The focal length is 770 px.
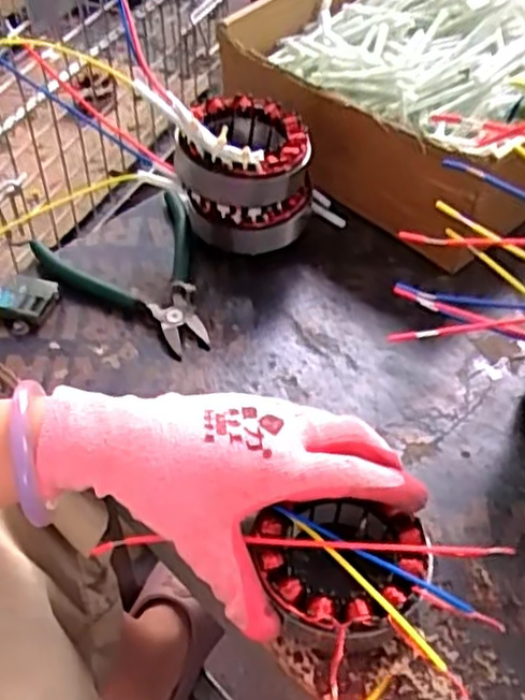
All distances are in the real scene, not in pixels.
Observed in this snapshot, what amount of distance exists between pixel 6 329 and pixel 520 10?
423 mm

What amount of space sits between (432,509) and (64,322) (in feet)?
0.87

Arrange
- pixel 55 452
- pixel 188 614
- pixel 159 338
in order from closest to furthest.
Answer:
pixel 55 452 < pixel 159 338 < pixel 188 614

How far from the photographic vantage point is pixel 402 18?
62.0 cm

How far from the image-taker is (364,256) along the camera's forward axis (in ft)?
1.81

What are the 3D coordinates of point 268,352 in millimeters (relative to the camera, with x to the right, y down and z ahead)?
(3, 5, 496)

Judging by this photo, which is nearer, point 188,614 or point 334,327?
point 334,327

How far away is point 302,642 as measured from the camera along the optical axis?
36.7cm

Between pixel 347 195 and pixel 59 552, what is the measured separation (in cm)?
32.8

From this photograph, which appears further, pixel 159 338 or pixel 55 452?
pixel 159 338

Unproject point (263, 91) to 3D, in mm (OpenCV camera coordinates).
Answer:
(-2, -176, 563)

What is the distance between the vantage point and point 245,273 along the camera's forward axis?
557 millimetres

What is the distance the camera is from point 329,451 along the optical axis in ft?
1.18

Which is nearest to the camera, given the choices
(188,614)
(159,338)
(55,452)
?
(55,452)

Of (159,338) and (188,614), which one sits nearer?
(159,338)

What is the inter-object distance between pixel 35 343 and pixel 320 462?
0.782 ft

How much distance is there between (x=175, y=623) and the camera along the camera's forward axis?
0.69 meters

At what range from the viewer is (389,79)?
0.54 m

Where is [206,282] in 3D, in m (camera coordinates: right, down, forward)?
(-0.040, -0.043, 0.539)

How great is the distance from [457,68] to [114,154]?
0.87 m

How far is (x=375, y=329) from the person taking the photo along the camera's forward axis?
0.52m

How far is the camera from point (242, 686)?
34.51 inches

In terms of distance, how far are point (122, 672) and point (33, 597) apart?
0.29m
